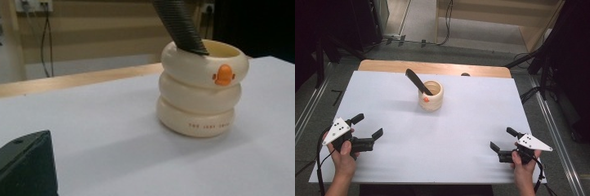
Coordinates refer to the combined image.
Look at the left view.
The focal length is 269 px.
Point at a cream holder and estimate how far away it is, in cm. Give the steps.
Pixel: (201, 86)
Edge pixels: (160, 84), (240, 92)
Apparent size = √((240 − 160)² + (92 − 84)²) = 80 px
Real size ≈ 9.5 cm
Distance from the camera = focal length × real size / apparent size = 269 × 9.5 / 80 = 31.9 cm
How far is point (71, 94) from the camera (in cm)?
40.7
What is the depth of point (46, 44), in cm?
147.1
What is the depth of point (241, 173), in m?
0.29
